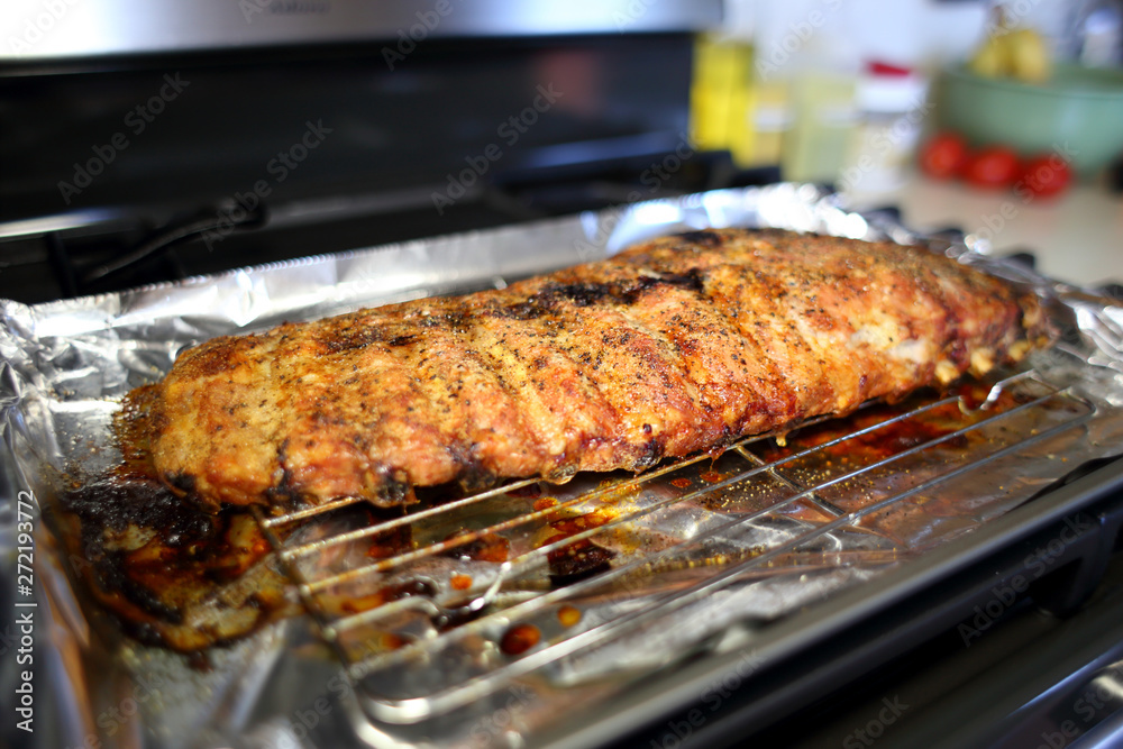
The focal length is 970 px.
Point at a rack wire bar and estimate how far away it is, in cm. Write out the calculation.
Location: (620, 566)
Edges: (322, 633), (1092, 409)
Size in the image = √((1092 - 322)² + (633 - 409)²) = 802 px
True size ≈ 29.0 cm
Distance = focal length × true size / size in the image = 970 × 29.0 / 802 = 35.1 cm
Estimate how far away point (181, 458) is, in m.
0.364
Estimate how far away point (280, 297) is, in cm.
52.4
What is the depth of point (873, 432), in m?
0.455
